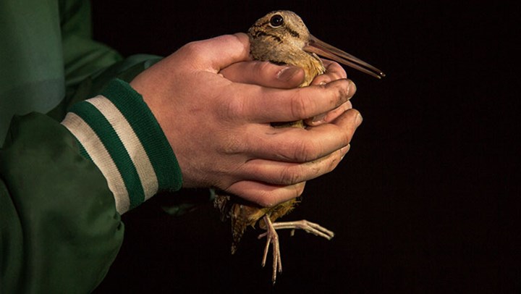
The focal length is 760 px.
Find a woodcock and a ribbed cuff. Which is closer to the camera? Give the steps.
Woodcock: pixel (302, 54), depth ≈ 65.4 cm
Ribbed cuff: pixel (125, 145), depth ≈ 55.0 cm
Compare the depths: 55.0 < 65.4
Answer: ribbed cuff
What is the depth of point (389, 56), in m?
0.931
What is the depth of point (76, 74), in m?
0.804
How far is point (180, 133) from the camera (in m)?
0.566
